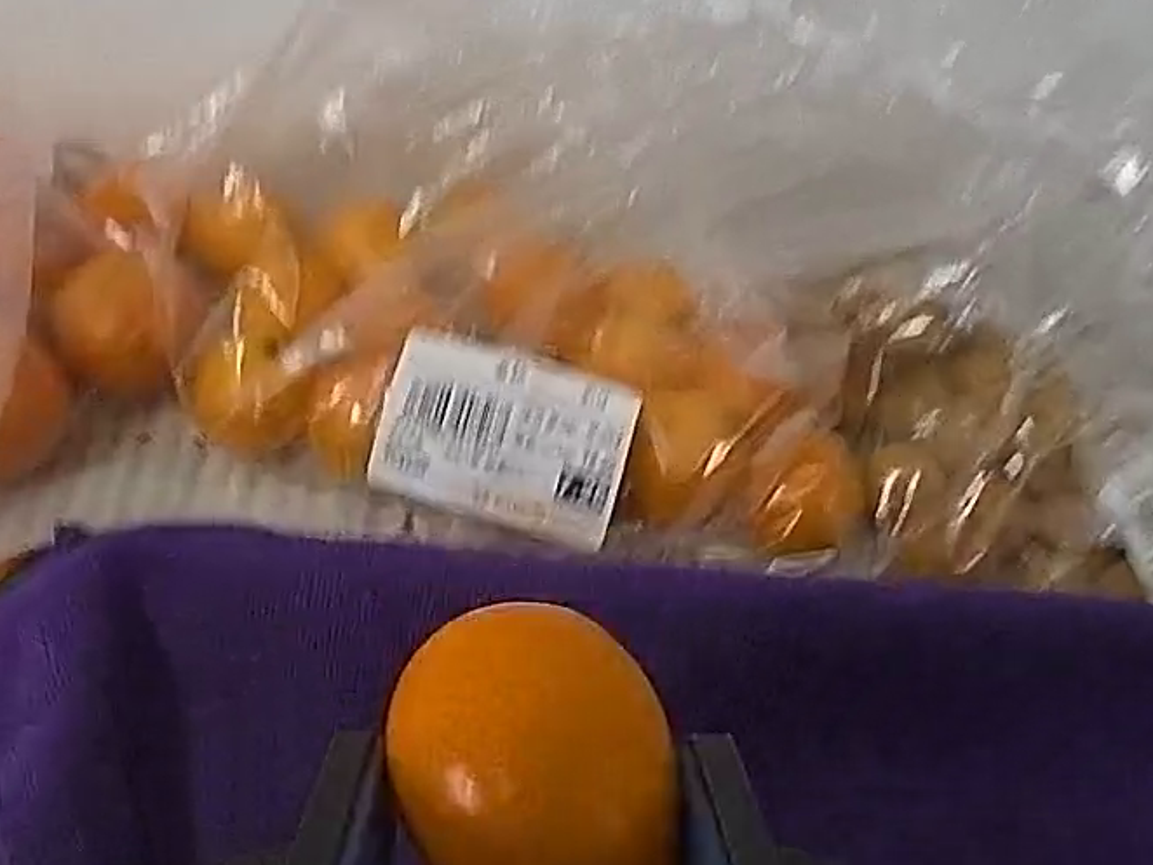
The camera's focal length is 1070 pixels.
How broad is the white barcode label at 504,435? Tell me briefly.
Side to side, the width of the white barcode label at 504,435 is about 3.8 cm.

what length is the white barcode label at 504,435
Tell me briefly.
Along its longest axis, the white barcode label at 504,435 measures 5.6 cm.

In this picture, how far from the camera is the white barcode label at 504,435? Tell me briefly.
The depth of the white barcode label at 504,435 is 24.0 cm.

